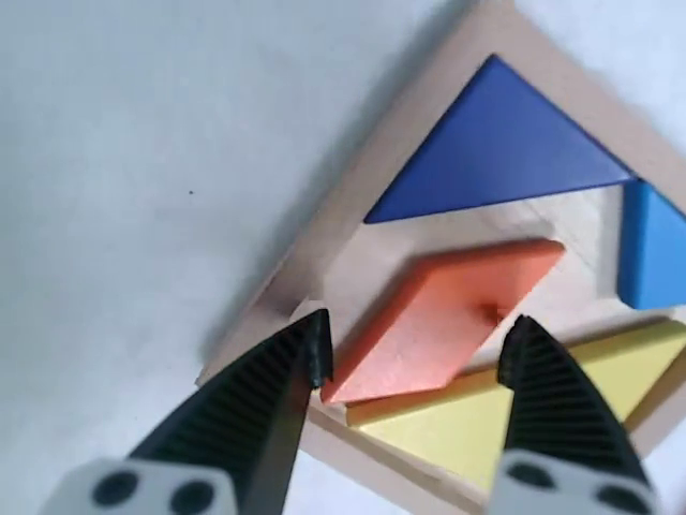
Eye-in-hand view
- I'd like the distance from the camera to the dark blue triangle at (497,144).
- 0.121 m
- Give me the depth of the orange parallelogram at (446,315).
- 0.134 m
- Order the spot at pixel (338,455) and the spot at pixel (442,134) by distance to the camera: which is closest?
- The spot at pixel (442,134)
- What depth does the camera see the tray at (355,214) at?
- 0.125 m
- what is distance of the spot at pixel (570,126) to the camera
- 0.121 m
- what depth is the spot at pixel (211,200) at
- 0.130 m
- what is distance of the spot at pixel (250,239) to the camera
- 0.133 m
